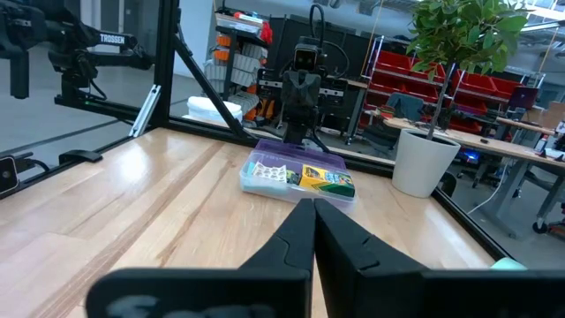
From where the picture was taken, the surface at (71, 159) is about 0.487 m away.
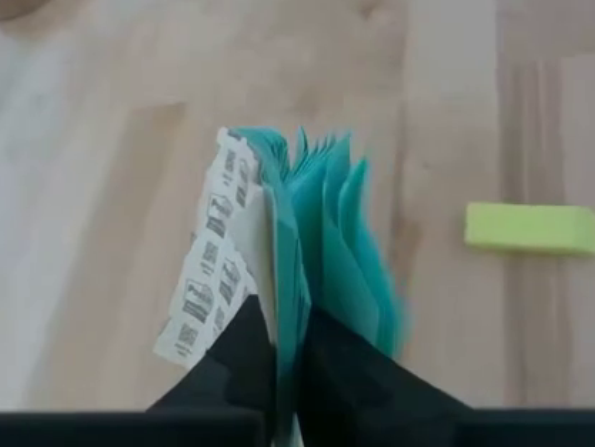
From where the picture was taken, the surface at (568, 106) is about 0.237 m away.
